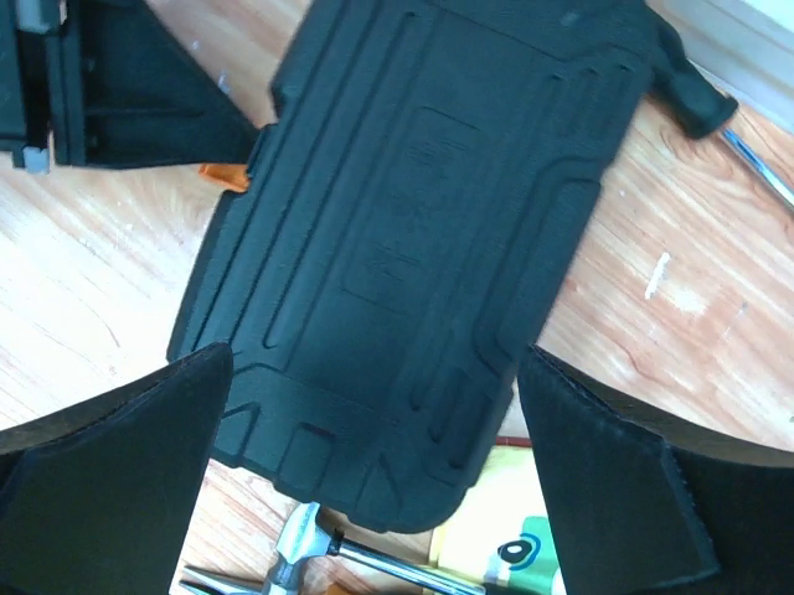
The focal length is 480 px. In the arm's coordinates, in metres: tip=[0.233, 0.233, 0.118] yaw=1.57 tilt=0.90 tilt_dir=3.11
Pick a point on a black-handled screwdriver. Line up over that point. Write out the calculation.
Black-handled screwdriver: pixel (695, 99)
Where the gripper would land: (372, 347)
Gap right in the image ≈ 0.158 m
Gap up in the image ≈ 0.119 m
Image right, in the arm's axes = (cos(yaw), sin(yaw)) = (cos(1.57), sin(1.57)) = (0.001, 1.000)
Image up, in the arm's axes = (-sin(yaw), cos(yaw)) = (-1.000, 0.001)
Move = gap right × image right + gap up × image up = 0.158 × (0.001, 1.000) + 0.119 × (-1.000, 0.001) = (-0.119, 0.158) m
Goal = tip + move = (0.233, 0.233) + (-0.119, 0.158) = (0.114, 0.391) m
Distance to move = √((-0.119)² + 0.158²) = 0.198 m
Lined up already (within 0.02 m)? 0.198 ≥ 0.02, so no
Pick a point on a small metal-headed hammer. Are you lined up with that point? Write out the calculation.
Small metal-headed hammer: pixel (292, 548)
Where the gripper would land: (372, 347)
Gap right in the image ≈ -0.039 m
Gap up in the image ≈ -0.103 m
Image right, in the arm's axes = (cos(yaw), sin(yaw)) = (cos(1.57), sin(1.57)) = (0.001, 1.000)
Image up, in the arm's axes = (-sin(yaw), cos(yaw)) = (-1.000, 0.001)
Move = gap right × image right + gap up × image up = -0.039 × (0.001, 1.000) + (-0.103) × (-1.000, 0.001) = (0.103, -0.039) m
Goal = tip + move = (0.233, 0.233) + (0.103, -0.039) = (0.336, 0.194) m
Distance to move = √(0.103² + (-0.039)²) = 0.110 m
Lined up (within 0.02 m)? 0.110 ≥ 0.02, so no
